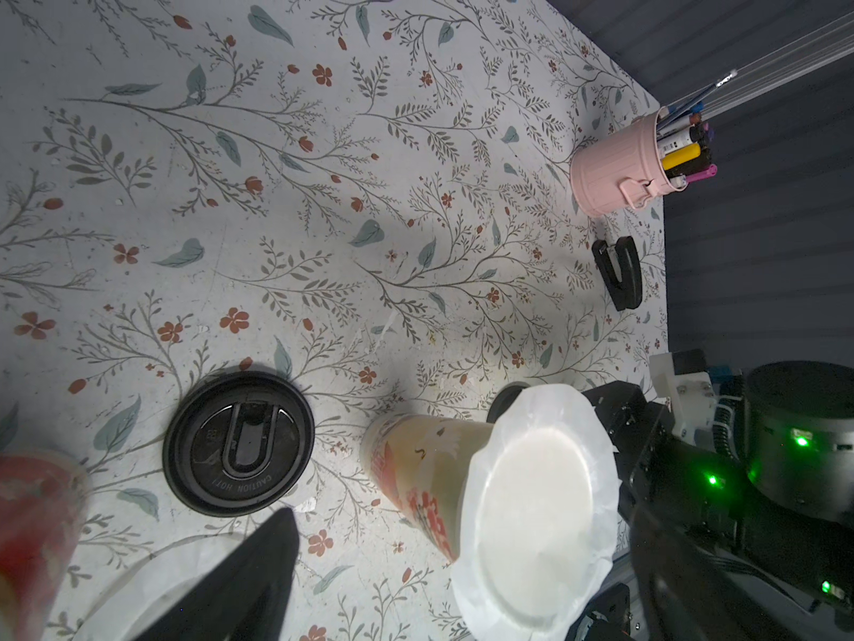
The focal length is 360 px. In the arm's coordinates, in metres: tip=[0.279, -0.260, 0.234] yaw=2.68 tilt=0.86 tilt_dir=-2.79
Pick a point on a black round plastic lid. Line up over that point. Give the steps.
Black round plastic lid: pixel (242, 425)
Going straight down, the gripper lands at: (284, 426)
Offset right in the picture ≈ -0.025 m
Offset up in the picture ≈ 0.003 m
Picture right, in the arm's axes = (cos(yaw), sin(yaw)) = (cos(2.68), sin(2.68)) = (-0.895, 0.445)
Picture up, in the arm's axes = (-sin(yaw), cos(yaw)) = (-0.445, -0.895)
Move = offset right × picture right + offset up × picture up = -0.025 × (-0.895, 0.445) + 0.003 × (-0.445, -0.895) = (0.021, -0.014) m
New position = tip + move = (0.279, -0.260) + (0.021, -0.014) = (0.300, -0.274) m
Length of the move = √(0.021² + (-0.014)²) = 0.025 m
Lined up before moving (within 0.02 m)? 0.025 ≥ 0.02, so no
